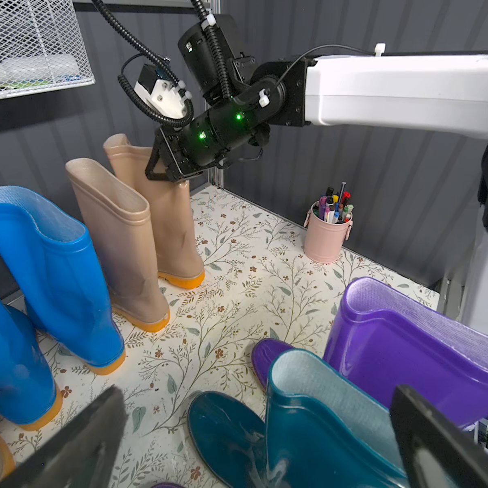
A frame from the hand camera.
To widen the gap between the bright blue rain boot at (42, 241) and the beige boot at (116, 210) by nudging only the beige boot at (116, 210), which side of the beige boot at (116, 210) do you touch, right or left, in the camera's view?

left

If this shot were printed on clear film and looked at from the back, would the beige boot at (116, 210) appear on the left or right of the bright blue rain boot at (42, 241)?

left

